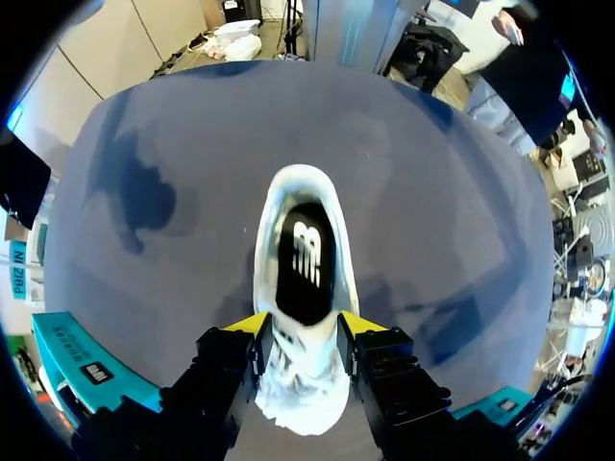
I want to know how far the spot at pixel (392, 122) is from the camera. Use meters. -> 0.281 m
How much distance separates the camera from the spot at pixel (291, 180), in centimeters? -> 14.0 cm
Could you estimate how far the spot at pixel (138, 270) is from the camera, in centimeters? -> 22.7 cm
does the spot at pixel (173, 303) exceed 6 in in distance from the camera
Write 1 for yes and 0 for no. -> 1
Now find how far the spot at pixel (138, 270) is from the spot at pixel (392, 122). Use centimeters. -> 47.0 cm
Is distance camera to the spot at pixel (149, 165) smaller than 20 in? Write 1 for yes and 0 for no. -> 1
